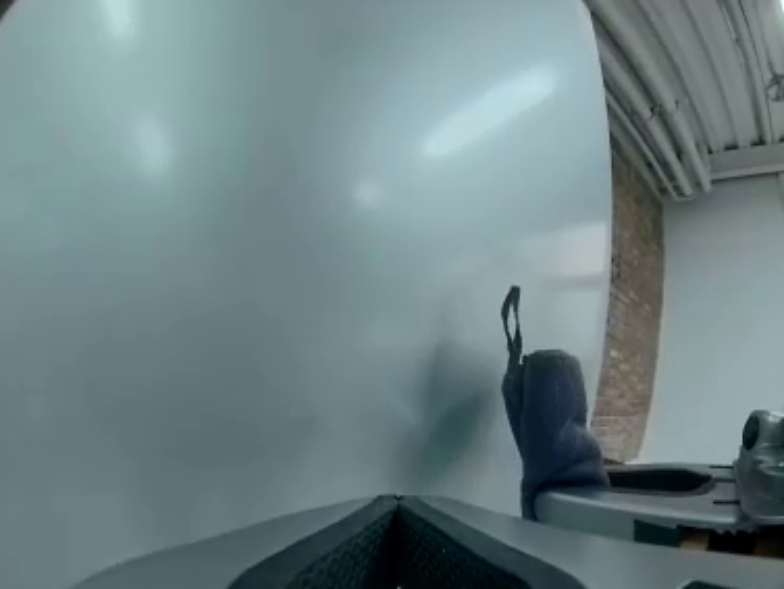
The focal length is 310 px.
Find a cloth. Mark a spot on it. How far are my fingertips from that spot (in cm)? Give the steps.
Where the fingertips would meet: pixel (415, 489), depth ≈ 11.0 cm
Cloth: pixel (558, 427), depth ≈ 14.4 cm
Ahead = object depth - fingertip depth = 14.4 - 11.0 = 3.4 cm
Right of the fingertips ≈ 7.4 cm
Down from the fingertips ≈ -1.2 cm
Total distance = √(ahead² + right² + down²) = √(3.4² + 7.4² + (-1.2)²) = 8.2 cm
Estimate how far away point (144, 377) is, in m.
0.105
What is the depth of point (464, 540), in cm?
7.7
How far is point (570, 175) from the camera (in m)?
0.254
